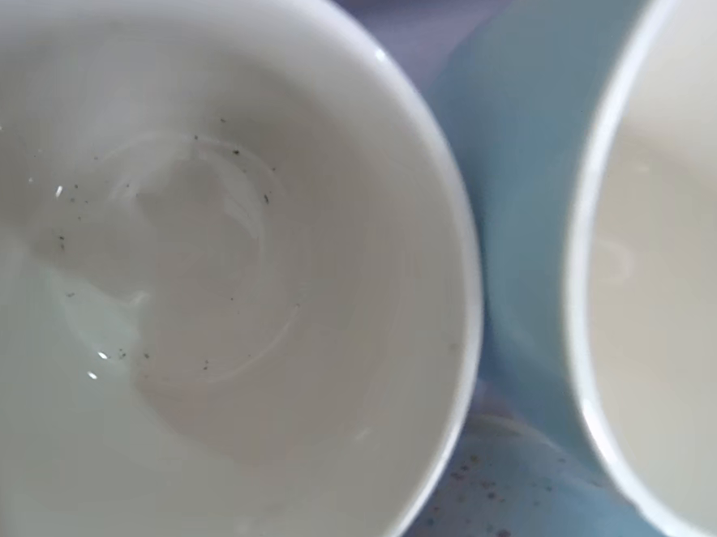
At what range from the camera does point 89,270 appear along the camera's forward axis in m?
0.129

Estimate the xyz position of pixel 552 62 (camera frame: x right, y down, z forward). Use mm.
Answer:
(22, -21, 67)

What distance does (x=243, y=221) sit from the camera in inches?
5.48

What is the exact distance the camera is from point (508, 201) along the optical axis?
6.9cm

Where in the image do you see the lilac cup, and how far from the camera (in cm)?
(123, 286), 13.3 cm

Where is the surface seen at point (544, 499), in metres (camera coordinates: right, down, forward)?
(0.039, 0.046, 0.115)

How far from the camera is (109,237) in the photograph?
13.1cm

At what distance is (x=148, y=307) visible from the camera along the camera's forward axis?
0.444ft

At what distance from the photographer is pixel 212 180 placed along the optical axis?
13.6 cm

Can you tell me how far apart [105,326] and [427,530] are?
90mm

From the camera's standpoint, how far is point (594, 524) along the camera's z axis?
0.107 meters

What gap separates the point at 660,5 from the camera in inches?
2.23
